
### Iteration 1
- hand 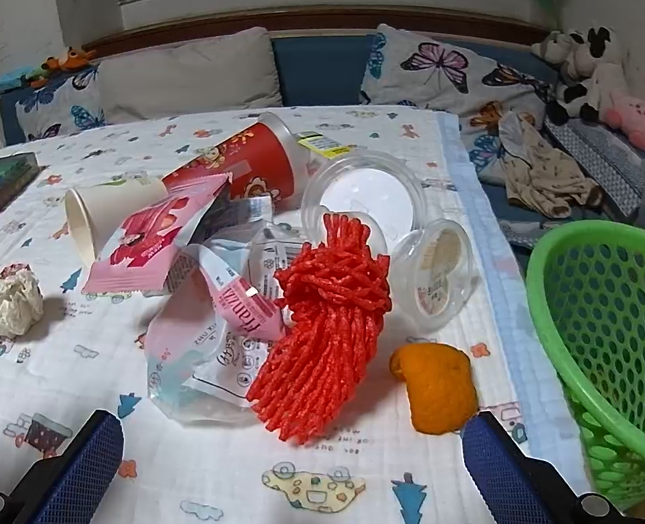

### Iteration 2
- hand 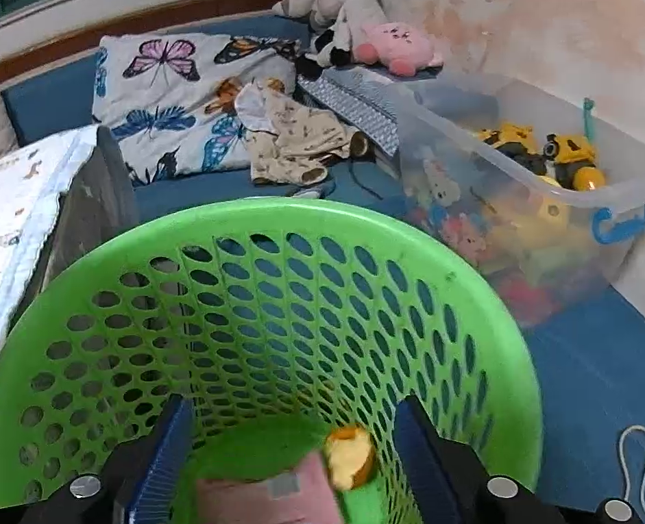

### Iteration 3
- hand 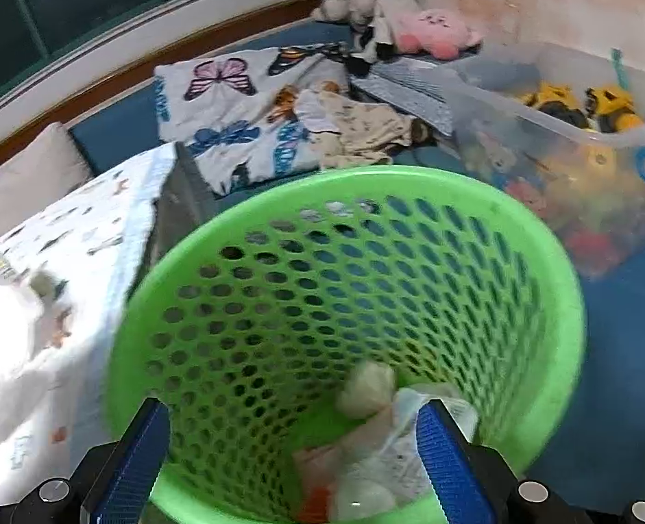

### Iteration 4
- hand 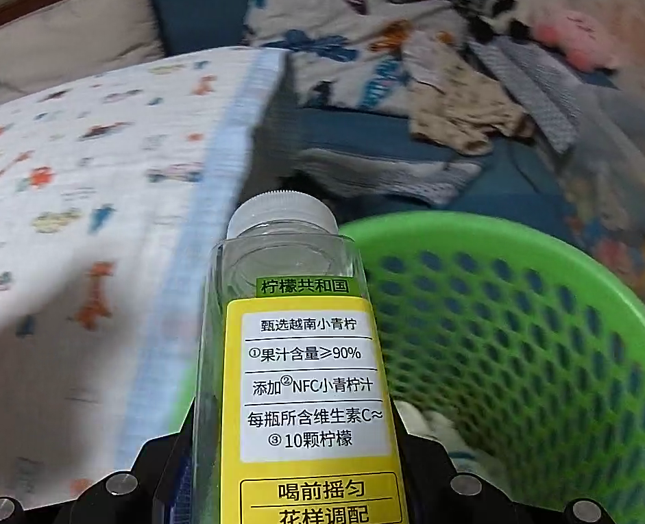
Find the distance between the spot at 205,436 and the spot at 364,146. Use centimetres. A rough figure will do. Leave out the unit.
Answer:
84
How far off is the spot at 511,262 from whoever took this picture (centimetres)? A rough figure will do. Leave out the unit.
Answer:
24
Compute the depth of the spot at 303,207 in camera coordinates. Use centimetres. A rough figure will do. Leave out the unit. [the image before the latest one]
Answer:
33
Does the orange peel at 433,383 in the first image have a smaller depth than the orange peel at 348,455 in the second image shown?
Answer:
Yep.
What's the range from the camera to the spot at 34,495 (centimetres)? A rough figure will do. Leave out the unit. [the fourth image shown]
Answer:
14
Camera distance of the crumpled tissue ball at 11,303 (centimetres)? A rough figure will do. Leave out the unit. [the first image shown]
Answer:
25
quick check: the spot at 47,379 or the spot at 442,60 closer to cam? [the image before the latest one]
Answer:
spot at 47,379
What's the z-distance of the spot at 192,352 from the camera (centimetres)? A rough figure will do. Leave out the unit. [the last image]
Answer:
20
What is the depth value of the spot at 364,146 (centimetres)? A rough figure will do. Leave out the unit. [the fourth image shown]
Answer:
87
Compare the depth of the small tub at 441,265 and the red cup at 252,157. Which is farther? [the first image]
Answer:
red cup
